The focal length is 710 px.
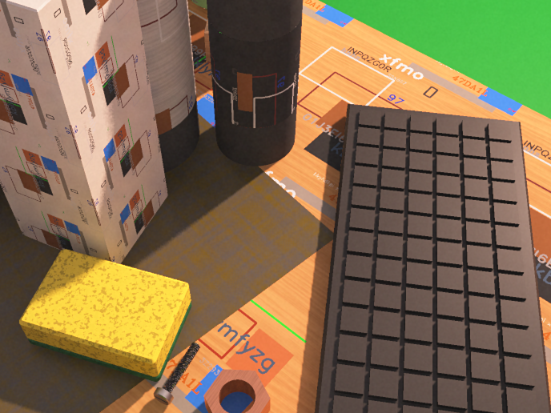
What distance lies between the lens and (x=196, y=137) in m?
0.53

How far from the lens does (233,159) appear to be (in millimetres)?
522

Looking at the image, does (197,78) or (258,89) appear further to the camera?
(197,78)

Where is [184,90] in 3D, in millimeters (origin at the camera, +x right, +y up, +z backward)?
(-61, 78, -476)

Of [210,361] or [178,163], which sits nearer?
[210,361]

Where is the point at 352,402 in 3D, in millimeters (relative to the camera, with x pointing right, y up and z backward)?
(43, -108, -394)

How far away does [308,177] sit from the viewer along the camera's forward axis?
515mm

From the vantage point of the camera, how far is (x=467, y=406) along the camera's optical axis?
397mm

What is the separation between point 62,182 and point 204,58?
0.753 ft

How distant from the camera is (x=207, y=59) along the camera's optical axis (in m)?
0.59

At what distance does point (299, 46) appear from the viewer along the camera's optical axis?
1.508ft

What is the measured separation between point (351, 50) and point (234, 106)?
6.67 inches

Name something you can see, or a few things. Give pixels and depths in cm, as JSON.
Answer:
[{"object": "keyboard", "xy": [432, 284], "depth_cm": 44.2}, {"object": "bolt", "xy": [176, 375], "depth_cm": 41.1}, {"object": "nut", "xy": [237, 384], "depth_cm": 40.6}, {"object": "sponge", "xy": [108, 314], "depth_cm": 41.3}]

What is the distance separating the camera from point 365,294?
436 millimetres

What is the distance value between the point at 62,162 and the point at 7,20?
93 millimetres

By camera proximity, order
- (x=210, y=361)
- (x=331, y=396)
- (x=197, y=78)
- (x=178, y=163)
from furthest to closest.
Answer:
(x=197, y=78), (x=178, y=163), (x=210, y=361), (x=331, y=396)

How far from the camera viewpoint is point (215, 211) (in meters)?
0.49

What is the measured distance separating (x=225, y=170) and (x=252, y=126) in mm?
46
